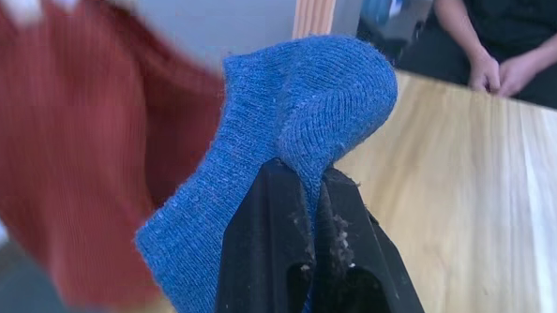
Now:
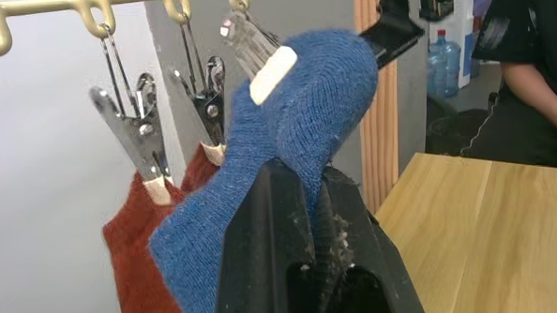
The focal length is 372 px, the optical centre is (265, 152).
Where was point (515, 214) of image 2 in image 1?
[421, 122]
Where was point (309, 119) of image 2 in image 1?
moved
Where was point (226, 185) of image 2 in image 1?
moved
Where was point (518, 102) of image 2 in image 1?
[440, 31]
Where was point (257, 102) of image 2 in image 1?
moved
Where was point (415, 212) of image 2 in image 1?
hidden
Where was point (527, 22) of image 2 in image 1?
out of view
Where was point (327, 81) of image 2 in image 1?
moved
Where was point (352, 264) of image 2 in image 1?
on the gripper
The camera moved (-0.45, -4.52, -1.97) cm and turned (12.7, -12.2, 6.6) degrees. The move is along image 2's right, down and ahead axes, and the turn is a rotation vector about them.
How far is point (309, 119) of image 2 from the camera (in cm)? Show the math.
In image 1: it moved, so can't triangulate
Depth ≈ 8.6 cm
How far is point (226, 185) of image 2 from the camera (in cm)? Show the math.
In image 1: it moved, so can't triangulate
Depth ≈ 11.0 cm
